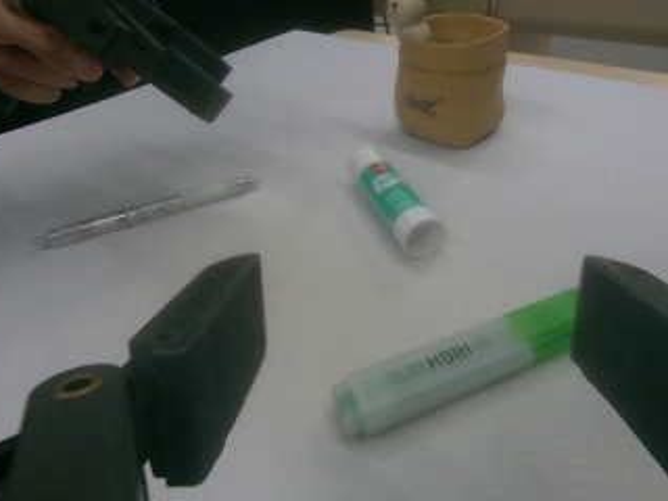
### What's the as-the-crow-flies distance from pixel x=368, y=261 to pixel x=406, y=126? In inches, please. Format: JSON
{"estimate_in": 6.0}

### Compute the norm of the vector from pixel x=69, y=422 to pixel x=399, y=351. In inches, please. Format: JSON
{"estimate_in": 6.4}

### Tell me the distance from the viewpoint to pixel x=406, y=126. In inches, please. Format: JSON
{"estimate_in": 14.1}

